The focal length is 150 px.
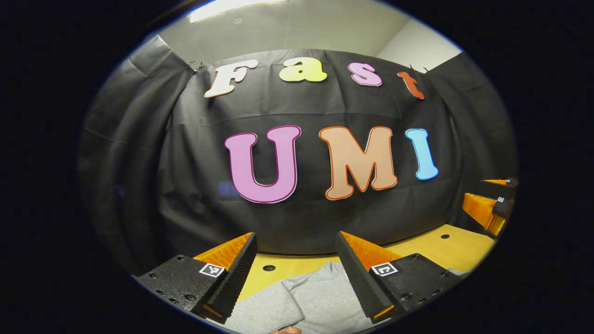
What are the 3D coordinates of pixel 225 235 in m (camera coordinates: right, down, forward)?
(-0.323, 0.346, 0.562)

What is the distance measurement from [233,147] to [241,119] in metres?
0.14

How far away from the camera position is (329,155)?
56.4 cm

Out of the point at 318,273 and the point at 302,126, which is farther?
the point at 302,126

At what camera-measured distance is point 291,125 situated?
1.896ft

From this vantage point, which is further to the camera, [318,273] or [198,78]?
[198,78]

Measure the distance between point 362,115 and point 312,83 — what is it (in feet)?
0.97

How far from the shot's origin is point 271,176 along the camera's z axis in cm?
55.6

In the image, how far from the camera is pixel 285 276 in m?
0.41

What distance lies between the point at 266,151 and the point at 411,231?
760mm

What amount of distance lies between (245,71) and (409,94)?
96.0 centimetres

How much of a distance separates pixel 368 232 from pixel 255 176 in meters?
0.54

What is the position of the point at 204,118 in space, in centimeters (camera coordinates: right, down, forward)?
(-43.6, -27.5, 57.3)

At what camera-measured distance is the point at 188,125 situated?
54.0 cm

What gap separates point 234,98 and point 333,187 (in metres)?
0.64

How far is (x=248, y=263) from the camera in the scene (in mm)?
95

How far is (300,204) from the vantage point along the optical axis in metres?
0.55

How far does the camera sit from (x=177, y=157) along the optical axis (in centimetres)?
51.7

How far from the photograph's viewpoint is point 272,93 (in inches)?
23.40

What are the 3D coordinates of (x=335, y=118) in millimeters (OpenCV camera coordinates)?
(166, -241, 585)
